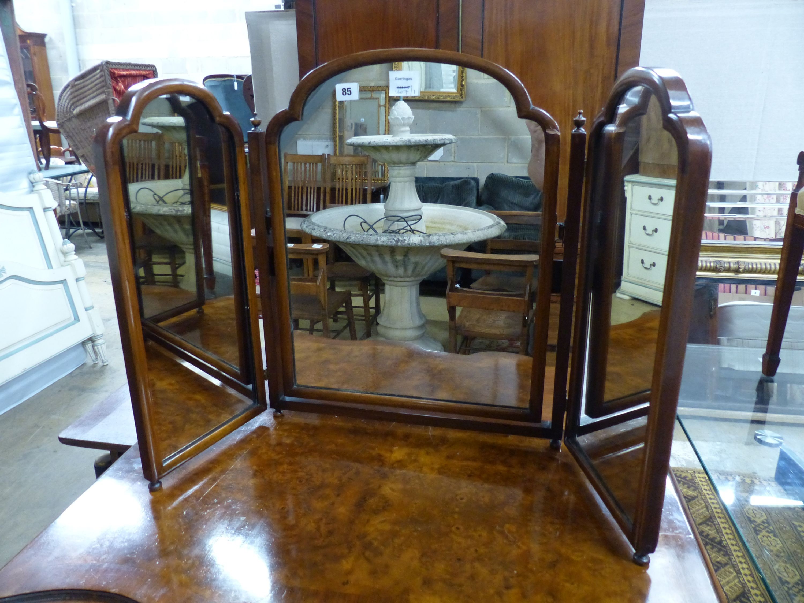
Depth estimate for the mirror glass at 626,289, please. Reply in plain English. From the viewpoint of this photo, the mirror glass at 626,289 is 88.1cm away.
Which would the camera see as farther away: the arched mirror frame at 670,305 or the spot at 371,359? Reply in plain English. As for the arched mirror frame at 670,305 and the spot at 371,359, the farther away is the spot at 371,359.
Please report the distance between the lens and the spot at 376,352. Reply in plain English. From where the picture was taken, the spot at 376,352 is about 121.2cm away.
